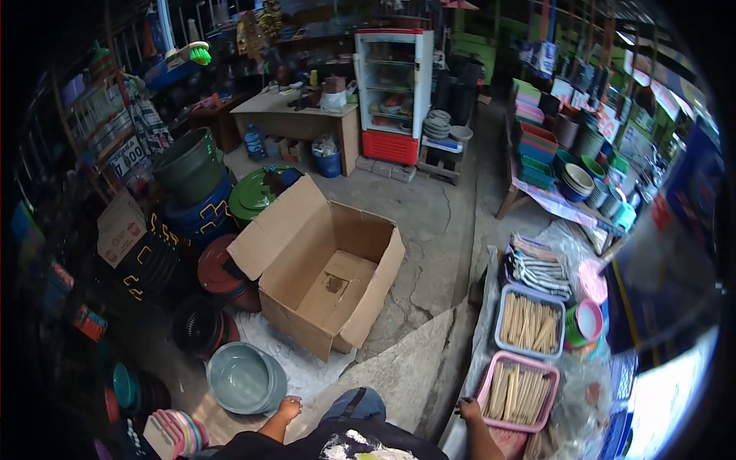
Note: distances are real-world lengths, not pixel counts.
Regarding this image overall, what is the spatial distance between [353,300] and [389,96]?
5.845 ft

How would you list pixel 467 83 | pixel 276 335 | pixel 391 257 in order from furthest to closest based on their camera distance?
1. pixel 467 83
2. pixel 276 335
3. pixel 391 257

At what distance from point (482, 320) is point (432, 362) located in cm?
45.8

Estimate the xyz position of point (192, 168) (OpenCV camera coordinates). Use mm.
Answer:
(-907, -329, 923)

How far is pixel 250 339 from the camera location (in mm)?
1295

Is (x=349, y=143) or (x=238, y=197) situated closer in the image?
(x=238, y=197)

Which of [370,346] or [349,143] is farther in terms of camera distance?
[349,143]

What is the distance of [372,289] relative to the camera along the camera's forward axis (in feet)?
3.435

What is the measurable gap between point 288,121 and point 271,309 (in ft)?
6.126

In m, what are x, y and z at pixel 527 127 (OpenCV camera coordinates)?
(1.363, -0.909, 1.560)

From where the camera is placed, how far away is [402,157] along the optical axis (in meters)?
2.122

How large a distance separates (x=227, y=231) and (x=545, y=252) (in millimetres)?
1867

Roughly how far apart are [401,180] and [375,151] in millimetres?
384

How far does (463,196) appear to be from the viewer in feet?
7.102

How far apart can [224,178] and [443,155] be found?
81.11 inches

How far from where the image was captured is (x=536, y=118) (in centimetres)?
180.8

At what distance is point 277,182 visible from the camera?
1327mm

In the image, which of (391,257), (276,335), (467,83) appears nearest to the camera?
(391,257)

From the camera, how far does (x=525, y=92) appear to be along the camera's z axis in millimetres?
1823

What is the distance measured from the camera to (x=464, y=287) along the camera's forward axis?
1.628m

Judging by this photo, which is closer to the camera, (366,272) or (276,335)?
(276,335)

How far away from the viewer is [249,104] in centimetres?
202.4

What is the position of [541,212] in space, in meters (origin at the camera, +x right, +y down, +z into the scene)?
(1.689, -0.198, 1.865)
